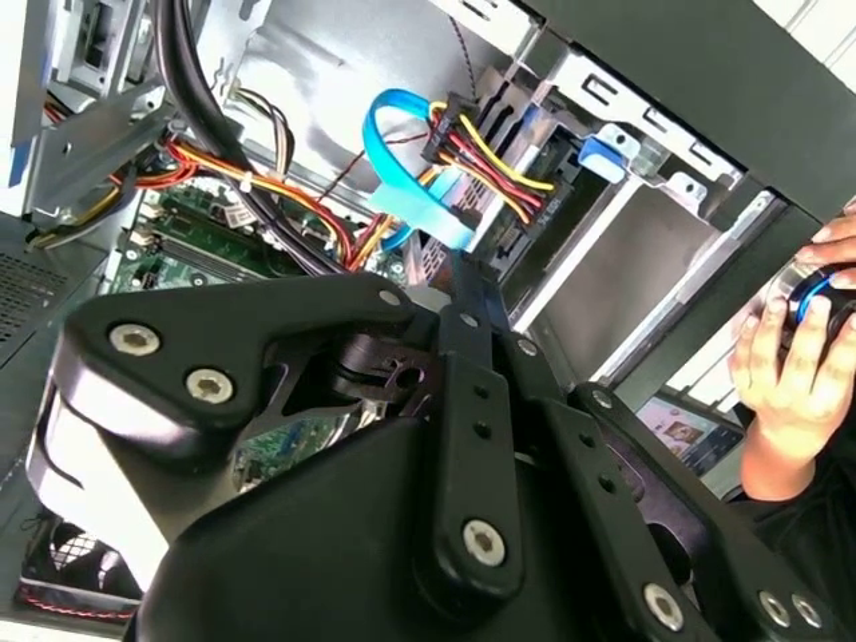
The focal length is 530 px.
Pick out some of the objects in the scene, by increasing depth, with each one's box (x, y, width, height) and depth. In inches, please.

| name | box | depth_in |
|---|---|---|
| thick black cable | [152, 0, 193, 276] | 7.5 |
| green motherboard | [110, 187, 232, 303] | 12.1 |
| black computer fan | [17, 511, 125, 111] | 12.3 |

